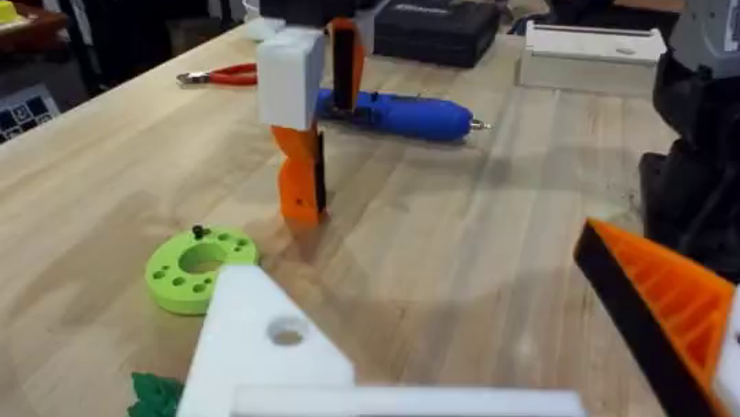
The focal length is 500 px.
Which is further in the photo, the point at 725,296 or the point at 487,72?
the point at 487,72

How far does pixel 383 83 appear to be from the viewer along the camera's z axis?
0.744 meters

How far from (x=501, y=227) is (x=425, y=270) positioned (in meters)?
0.094

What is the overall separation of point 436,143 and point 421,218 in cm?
14.6

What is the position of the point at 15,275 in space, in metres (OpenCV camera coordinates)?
(-0.295, 0.056, 0.404)

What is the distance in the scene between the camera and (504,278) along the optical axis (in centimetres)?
41.3

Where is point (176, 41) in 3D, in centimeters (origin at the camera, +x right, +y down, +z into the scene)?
(-95.0, -81.7, 242.5)

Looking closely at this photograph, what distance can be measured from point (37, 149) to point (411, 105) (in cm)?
44.3

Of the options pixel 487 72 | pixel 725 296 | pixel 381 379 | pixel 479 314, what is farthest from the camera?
pixel 487 72

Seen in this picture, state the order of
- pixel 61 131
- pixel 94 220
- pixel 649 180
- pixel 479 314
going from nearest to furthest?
pixel 479 314 → pixel 94 220 → pixel 649 180 → pixel 61 131

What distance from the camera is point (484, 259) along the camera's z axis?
1.421 feet

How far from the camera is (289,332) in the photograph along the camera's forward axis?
0.456 ft

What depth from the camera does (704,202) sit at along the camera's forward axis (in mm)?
419

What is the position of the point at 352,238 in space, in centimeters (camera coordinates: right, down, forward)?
(-1.6, 2.7, 45.2)

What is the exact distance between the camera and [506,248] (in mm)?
444

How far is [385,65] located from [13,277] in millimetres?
586

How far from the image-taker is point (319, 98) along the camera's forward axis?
61.9cm

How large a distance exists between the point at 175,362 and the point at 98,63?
2651mm

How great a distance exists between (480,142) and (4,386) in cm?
50.3

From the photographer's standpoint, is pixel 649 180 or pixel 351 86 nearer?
pixel 351 86

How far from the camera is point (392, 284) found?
40.6 cm

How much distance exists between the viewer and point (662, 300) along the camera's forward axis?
0.183 m

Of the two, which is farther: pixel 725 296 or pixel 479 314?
pixel 479 314
